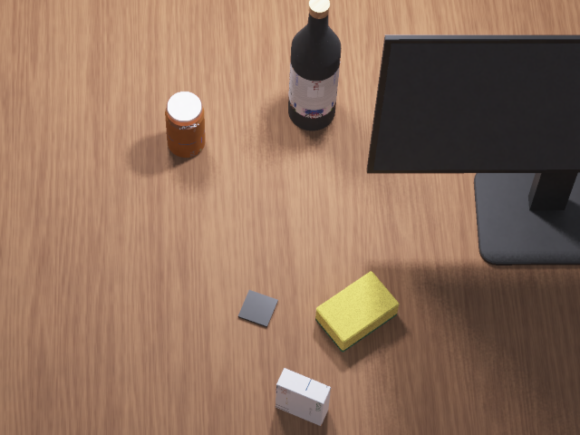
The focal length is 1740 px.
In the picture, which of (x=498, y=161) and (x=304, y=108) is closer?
(x=498, y=161)

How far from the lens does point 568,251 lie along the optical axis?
8.776ft

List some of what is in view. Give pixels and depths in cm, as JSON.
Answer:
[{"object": "sponge", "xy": [356, 311], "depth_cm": 258.6}, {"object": "bottle", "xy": [314, 71], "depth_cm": 261.5}]

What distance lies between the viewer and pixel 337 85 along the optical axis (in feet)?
8.88

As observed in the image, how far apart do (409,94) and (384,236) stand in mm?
373

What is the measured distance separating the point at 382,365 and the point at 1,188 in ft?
2.15

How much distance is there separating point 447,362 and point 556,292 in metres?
0.21

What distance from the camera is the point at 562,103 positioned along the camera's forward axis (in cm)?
240.2

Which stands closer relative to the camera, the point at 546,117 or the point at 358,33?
the point at 546,117

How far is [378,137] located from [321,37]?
7.82 inches

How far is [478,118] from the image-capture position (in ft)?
7.98

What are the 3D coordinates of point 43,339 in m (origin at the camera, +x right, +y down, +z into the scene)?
(-0.368, 0.182, 2.595)

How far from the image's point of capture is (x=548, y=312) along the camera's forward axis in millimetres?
2638

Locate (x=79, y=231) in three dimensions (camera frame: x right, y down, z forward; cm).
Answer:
(-32.5, 2.2, 268.0)

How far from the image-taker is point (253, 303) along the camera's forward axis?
262.7 cm

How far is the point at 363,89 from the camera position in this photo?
2811 millimetres

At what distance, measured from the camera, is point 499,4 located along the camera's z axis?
2.90 meters

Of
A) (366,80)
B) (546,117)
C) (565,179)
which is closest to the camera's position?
(546,117)
